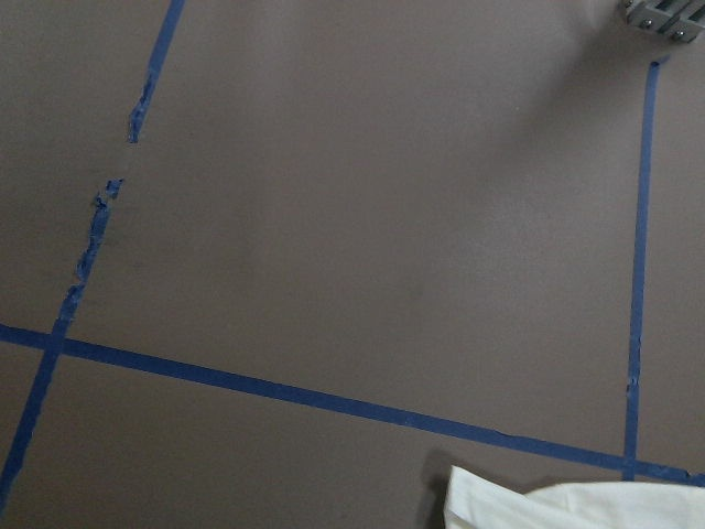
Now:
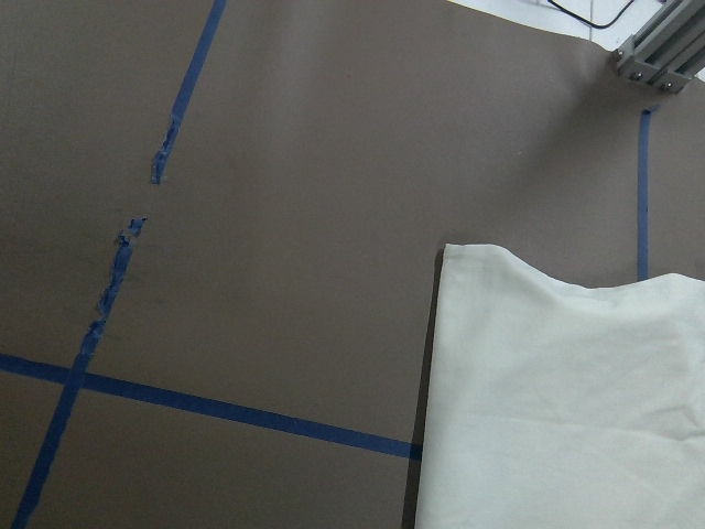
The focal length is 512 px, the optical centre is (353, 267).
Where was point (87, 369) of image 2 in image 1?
[67, 335]
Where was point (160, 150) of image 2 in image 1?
[136, 106]
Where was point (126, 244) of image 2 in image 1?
[103, 206]
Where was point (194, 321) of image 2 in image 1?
[174, 286]
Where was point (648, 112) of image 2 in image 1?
[656, 65]
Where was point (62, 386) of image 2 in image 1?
[41, 351]
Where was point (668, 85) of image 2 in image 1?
[680, 34]
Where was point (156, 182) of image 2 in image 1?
[133, 141]
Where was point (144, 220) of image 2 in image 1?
[121, 182]
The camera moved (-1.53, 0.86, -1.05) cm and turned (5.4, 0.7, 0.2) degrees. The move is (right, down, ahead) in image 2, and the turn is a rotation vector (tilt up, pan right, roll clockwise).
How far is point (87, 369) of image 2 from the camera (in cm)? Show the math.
In image 1: (67, 335)
Lens distortion: small
With the camera's turn undone = (67, 335) rotated by (-5.4, -0.7, -0.2) degrees = (54, 387)
Parallax in x = 54 - 87 = -33 px
Pixels from centre = 54 - 353 = -299 px
Depth = (focal length · move right - pixels from centre · move ahead) / parallax = (512 · (-1.53) - (-299) · (-1.05)) / (-33) = (-783.36 - 313.95) / (-33) = -1097.31 / (-33) = 33.3 cm
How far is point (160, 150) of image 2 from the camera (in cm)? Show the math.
In image 1: (136, 106)
Lens distortion: small
With the camera's turn undone = (136, 106) rotated by (-5.4, -0.7, -0.2) degrees = (134, 158)
Parallax in x = 134 - 160 = -26 px
Pixels from centre = 134 - 353 = -219 px
Depth = (focal length · move right - pixels from centre · move ahead) / parallax = (512 · (-1.53) - (-219) · (-1.05)) / (-26) = (-783.36 - 229.95) / (-26) = -1013.31 / (-26) = 39.0 cm
